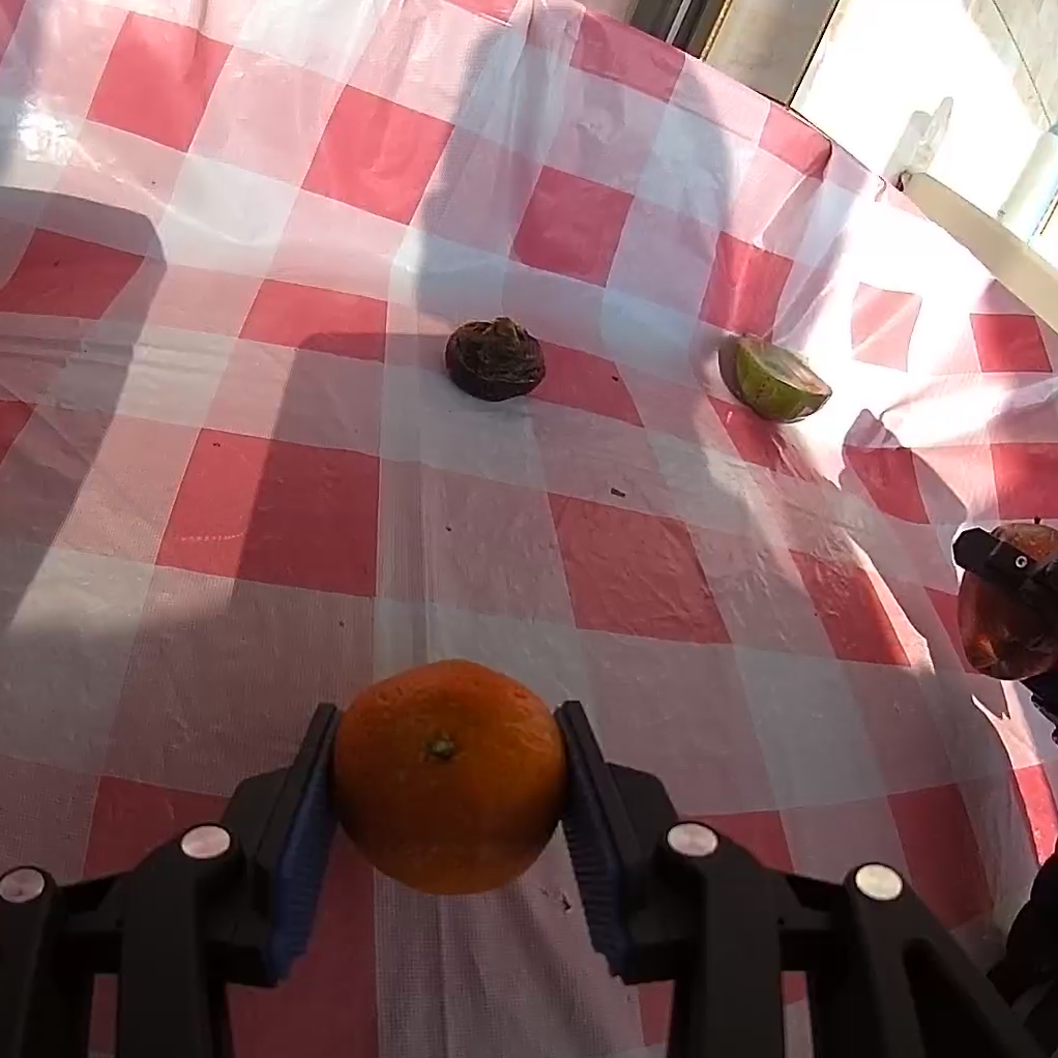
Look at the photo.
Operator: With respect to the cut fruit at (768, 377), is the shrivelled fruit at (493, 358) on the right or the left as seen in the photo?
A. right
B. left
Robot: B
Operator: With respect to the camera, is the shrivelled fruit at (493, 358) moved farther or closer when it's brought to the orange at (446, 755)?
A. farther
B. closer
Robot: B
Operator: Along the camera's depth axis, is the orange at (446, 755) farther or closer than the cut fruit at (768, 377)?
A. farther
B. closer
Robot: B
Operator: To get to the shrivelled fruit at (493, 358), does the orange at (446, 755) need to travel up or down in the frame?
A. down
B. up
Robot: B
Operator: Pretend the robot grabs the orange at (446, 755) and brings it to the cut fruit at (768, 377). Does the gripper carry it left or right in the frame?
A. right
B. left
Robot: A
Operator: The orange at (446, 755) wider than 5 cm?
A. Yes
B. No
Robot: B
